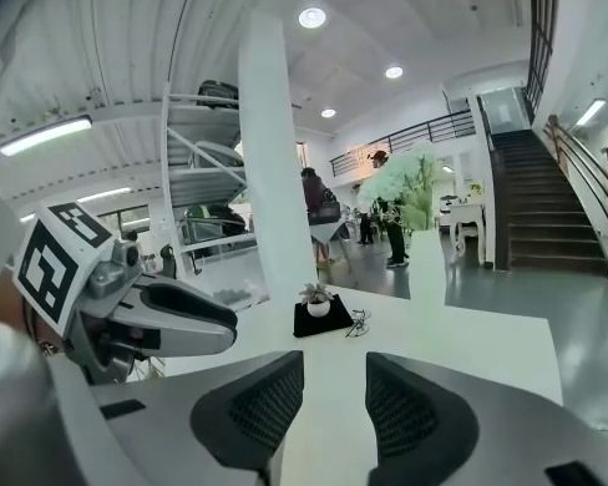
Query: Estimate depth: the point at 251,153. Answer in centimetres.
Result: 102.0 cm
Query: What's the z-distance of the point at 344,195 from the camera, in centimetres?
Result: 645.1 cm
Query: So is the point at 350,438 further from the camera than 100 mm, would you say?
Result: yes
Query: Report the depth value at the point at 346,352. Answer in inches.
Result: 12.6 in
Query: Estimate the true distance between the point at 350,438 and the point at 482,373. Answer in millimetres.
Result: 217 mm
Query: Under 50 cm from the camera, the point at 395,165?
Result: yes
